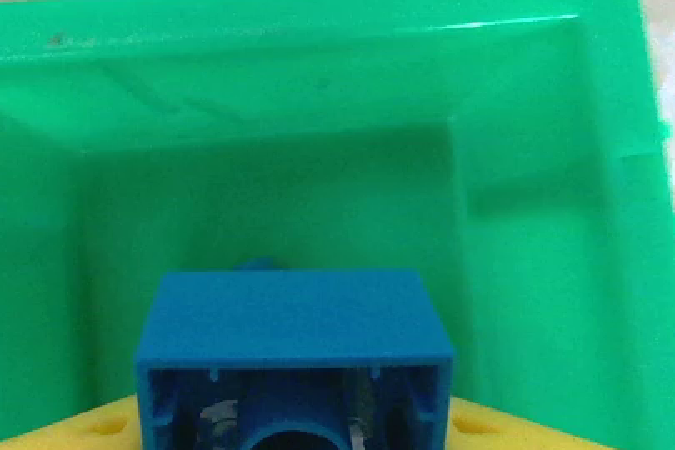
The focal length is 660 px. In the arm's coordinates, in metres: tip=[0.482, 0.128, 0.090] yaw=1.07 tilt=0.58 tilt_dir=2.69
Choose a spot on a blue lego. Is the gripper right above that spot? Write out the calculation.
Blue lego: pixel (295, 387)
Where the gripper would land: (291, 426)
Gap right in the picture ≈ 0.001 m
Gap up in the picture ≈ 0.009 m
Picture right, in the arm's axes = (cos(yaw), sin(yaw)) = (cos(1.07), sin(1.07)) = (0.480, 0.877)
Picture up, in the arm's axes = (-sin(yaw), cos(yaw)) = (-0.877, 0.480)
Move = gap right * picture right + gap up * picture up = 0.001 * (0.480, 0.877) + 0.009 * (-0.877, 0.480) = (-0.007, 0.005) m
Target = tip + move = (0.482, 0.128) + (-0.007, 0.005) = (0.475, 0.133) m
Length of the move = sqrt((-0.007)^2 + 0.005^2) = 0.009 m
Lined up (within 0.02 m)? 0.009 < 0.02, so yes
